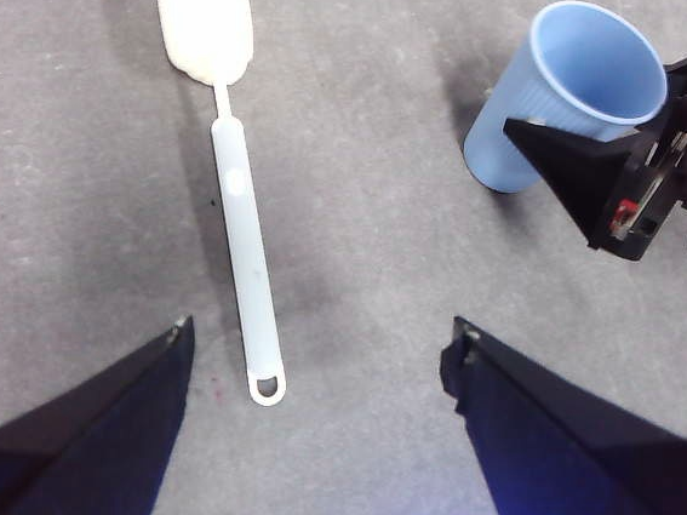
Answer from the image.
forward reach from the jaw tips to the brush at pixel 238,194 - 0.18 meters
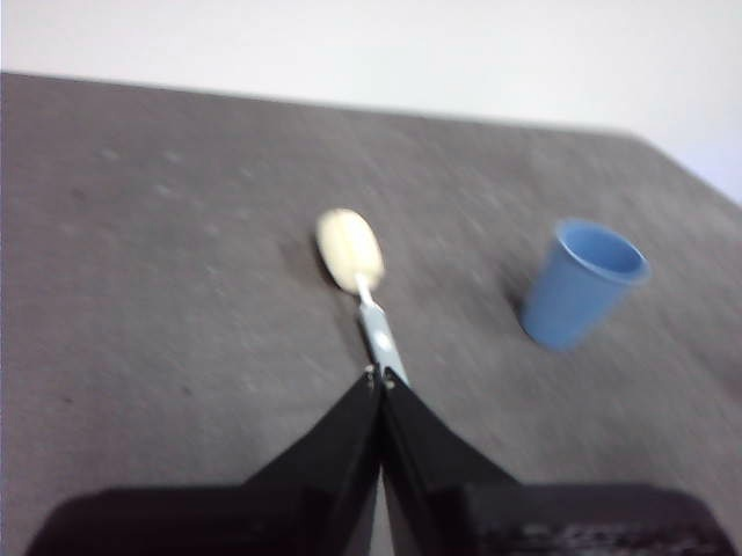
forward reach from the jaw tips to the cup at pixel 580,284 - 0.31 meters
